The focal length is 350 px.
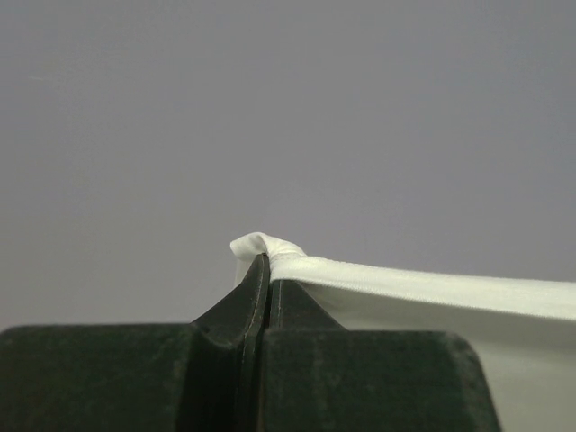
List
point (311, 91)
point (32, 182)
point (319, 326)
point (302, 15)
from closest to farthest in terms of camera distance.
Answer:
point (319, 326), point (302, 15), point (311, 91), point (32, 182)

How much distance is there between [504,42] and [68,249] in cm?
46.0

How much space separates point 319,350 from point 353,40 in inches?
12.19

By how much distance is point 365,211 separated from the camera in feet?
1.217

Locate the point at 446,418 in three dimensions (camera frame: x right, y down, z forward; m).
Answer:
(0.013, 0.016, 0.028)

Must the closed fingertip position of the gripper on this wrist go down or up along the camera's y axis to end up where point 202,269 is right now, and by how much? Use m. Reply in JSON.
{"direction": "down", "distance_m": 0.036}

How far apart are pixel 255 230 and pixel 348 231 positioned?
0.330 feet

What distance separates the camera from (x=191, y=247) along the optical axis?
14.81 inches

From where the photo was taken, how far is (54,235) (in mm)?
357

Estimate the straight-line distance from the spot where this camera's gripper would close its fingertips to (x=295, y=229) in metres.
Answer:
0.227

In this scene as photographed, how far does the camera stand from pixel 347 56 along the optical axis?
0.297 meters

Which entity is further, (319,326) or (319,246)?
(319,246)

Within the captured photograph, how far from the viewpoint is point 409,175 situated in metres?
0.355

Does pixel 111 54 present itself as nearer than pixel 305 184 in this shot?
Yes

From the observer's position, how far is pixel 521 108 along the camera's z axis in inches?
12.95

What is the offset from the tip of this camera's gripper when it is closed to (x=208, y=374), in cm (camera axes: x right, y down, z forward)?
(-0.4, 0.1, -10.5)

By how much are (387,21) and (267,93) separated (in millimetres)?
114

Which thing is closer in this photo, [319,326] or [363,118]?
[319,326]

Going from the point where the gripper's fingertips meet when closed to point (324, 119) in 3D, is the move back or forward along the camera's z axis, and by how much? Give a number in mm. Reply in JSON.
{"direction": "forward", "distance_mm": 172}

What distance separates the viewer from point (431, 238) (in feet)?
1.292

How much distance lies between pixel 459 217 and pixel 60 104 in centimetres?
40.2

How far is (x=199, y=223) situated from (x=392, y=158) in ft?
0.674

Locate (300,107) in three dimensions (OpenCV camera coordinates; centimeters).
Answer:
(0.9, -10.1, 31.5)

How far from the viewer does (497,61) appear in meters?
0.307

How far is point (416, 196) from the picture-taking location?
14.45 inches

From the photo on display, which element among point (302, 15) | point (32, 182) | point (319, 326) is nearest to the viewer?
point (319, 326)

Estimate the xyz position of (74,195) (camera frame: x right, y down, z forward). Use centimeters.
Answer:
(-20.9, -2.4, 33.8)
